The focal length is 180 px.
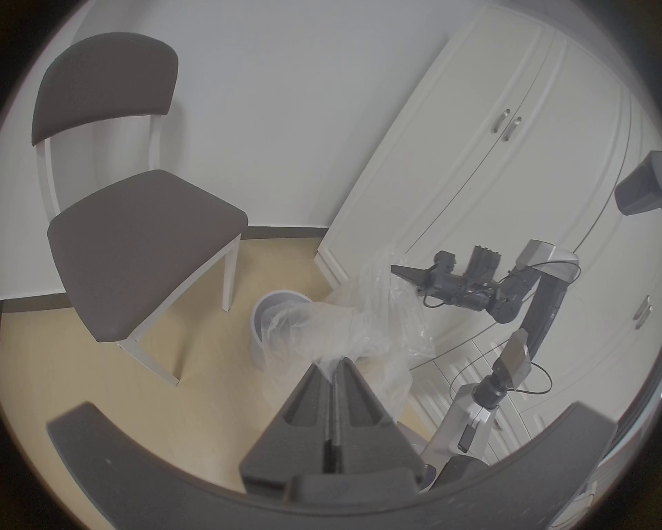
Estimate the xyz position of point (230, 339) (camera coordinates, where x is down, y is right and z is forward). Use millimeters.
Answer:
(272, -365, 571)

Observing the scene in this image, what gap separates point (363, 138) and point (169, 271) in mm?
1032

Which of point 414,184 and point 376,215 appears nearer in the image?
point 414,184

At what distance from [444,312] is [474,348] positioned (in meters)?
0.174

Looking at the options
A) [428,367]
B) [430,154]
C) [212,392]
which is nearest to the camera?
[212,392]

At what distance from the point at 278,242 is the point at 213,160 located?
1.948ft

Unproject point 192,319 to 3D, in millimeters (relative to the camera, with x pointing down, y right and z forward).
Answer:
(199, -508, 541)

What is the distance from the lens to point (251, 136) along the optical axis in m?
0.570

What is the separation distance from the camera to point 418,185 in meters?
0.587

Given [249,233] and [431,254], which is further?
[249,233]

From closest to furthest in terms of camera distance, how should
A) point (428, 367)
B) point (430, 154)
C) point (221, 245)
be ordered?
point (221, 245) < point (430, 154) < point (428, 367)

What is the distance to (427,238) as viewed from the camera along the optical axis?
0.593 m

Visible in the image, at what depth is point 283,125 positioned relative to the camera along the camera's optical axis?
0.603 metres

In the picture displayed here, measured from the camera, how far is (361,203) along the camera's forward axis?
78.5 centimetres

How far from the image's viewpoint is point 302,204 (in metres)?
1.007

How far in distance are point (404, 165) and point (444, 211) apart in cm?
24.3

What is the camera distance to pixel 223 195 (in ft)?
2.285

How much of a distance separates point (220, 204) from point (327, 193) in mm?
762

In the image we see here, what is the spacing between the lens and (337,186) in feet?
3.408

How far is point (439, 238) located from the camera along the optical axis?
561 millimetres

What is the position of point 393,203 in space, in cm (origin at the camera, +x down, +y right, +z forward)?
(-24.6, 25.7, 67.2)

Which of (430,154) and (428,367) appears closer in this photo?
(430,154)

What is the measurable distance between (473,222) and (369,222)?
1.375ft
